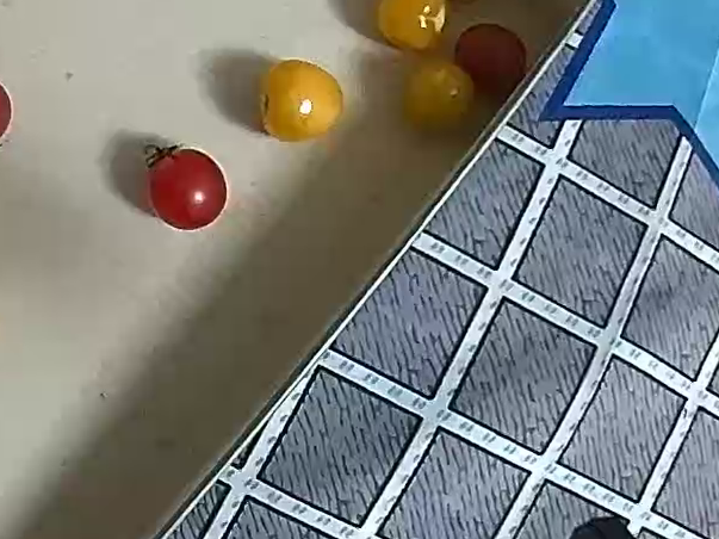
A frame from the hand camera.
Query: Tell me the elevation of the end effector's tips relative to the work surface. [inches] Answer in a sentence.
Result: The drop is 3.2 inches.
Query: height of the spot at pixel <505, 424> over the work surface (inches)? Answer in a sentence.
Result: It's 0.0 inches up.
